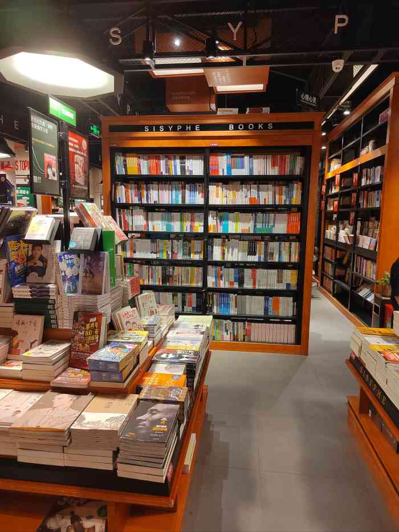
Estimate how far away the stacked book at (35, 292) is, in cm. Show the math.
Endpoints: (11, 290), (57, 291)
Physical size ≈ 25.3 cm
Size in the image = √((57 − 11)² + (291 − 290)²) = 46 px
Focal length ≈ 350 px
Distance = focal length × physical size / size in the image = 350 × 25.3 / 46 = 192.5 cm
